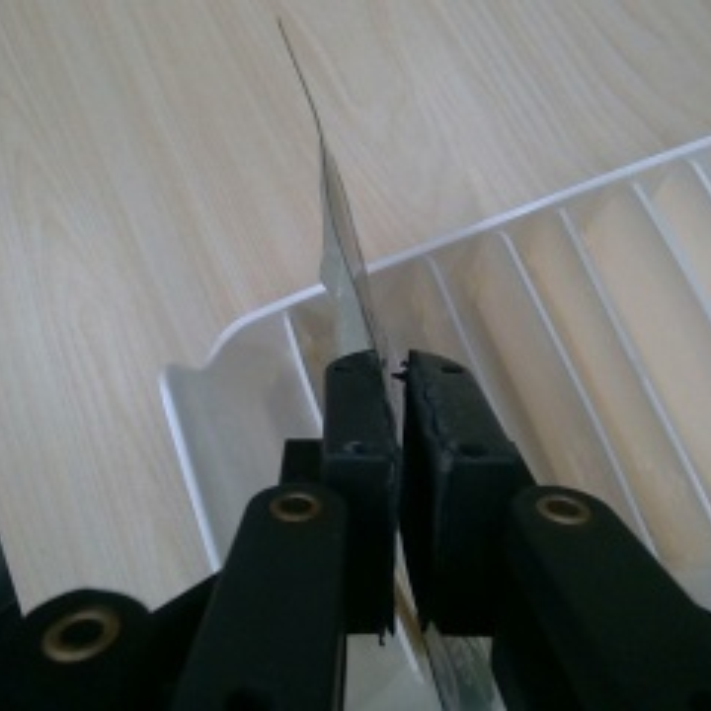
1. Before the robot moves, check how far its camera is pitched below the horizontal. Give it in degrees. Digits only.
76
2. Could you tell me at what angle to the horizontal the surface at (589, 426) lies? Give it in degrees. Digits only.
9
